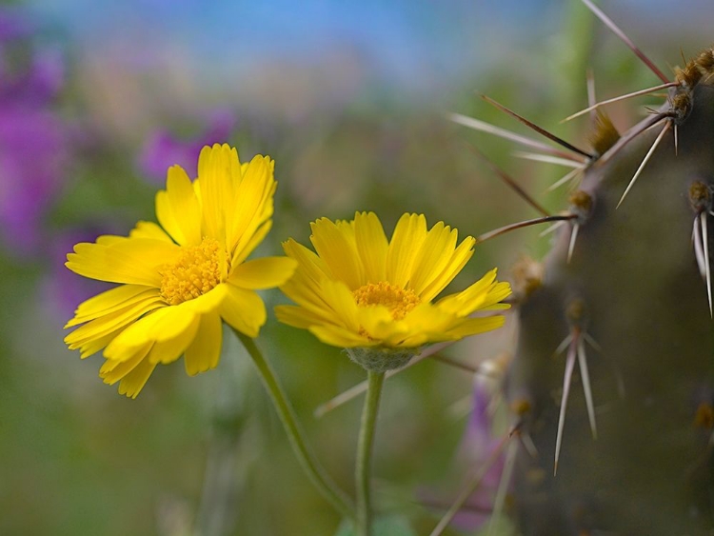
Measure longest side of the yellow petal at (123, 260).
1.9cm.
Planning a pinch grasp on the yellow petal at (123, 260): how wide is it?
0.8cm.
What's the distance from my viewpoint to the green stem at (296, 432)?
19.8cm.
